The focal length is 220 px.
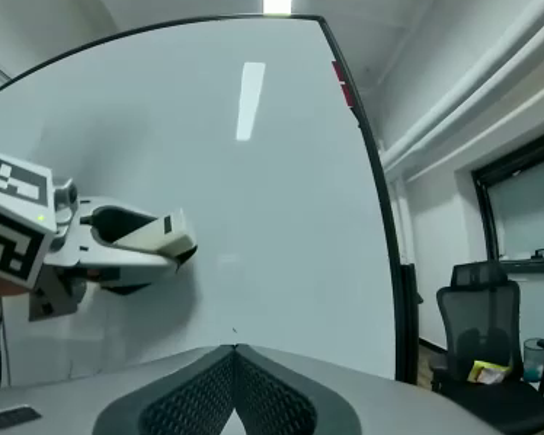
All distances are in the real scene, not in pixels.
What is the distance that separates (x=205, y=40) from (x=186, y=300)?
49.8 cm

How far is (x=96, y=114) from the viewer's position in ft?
1.039

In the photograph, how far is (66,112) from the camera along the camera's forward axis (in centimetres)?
31.0

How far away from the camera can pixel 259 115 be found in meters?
0.351

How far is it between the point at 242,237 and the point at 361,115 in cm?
30.6

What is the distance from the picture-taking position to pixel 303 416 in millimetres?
56

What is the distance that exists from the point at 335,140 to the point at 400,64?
240.5cm

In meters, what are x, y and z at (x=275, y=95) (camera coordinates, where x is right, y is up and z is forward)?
(0.010, 0.215, 0.364)

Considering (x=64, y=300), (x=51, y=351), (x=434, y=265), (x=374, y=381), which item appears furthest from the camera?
(x=434, y=265)

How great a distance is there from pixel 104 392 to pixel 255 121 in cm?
37.1

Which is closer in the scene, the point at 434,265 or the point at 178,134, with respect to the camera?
the point at 178,134

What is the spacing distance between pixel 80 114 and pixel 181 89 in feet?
0.681

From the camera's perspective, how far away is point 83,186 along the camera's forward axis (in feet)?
0.942

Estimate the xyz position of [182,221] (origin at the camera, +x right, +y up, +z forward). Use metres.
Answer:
(-0.094, -0.004, 0.218)

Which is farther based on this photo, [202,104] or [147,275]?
[202,104]

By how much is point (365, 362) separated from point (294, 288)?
0.166 meters

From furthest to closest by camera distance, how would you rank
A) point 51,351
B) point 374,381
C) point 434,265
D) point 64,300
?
point 434,265 → point 51,351 → point 64,300 → point 374,381

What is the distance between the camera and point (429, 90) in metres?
1.602

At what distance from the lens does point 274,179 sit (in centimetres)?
32.9

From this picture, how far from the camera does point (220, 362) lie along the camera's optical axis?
3.28 inches

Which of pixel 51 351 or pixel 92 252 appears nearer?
pixel 92 252

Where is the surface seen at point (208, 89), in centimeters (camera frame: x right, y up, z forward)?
(-10.6, 22.8, 35.1)

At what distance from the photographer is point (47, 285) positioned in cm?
12.3
